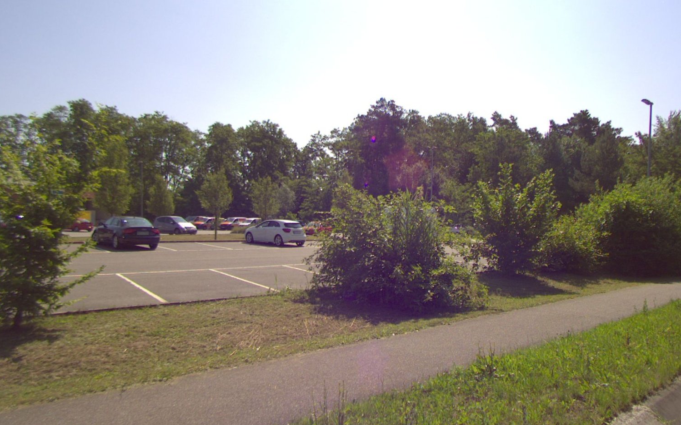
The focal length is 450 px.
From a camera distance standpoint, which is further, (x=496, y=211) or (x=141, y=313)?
(x=496, y=211)

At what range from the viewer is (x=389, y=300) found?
10.0m

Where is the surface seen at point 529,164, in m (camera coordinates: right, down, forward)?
(24.61, -6.02, 58.27)

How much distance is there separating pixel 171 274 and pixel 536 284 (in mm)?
10831

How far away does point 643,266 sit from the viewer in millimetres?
17738

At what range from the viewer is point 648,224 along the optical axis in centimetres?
1724

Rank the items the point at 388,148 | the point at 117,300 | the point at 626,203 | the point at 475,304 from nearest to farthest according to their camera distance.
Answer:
the point at 117,300, the point at 475,304, the point at 626,203, the point at 388,148

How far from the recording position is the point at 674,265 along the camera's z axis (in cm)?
1771

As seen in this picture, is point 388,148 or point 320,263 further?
point 388,148

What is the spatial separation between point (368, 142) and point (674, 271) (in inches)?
2291

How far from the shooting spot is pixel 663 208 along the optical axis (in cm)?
1767

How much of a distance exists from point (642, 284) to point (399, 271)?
32.6 feet

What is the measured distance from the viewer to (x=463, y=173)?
6913 centimetres

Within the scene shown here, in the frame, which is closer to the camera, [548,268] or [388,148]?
[548,268]

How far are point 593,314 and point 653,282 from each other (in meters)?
8.27

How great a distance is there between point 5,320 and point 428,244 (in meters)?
8.22

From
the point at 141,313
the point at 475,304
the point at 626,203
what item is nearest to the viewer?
the point at 141,313

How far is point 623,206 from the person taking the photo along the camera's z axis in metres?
17.5

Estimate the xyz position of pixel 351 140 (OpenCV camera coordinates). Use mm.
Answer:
(1921, -11472, 76049)

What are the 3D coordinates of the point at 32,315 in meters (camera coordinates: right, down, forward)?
(-4.64, 1.49, 6.91)

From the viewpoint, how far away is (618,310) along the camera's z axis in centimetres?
898

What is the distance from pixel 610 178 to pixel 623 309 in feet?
148

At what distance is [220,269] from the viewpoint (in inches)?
561
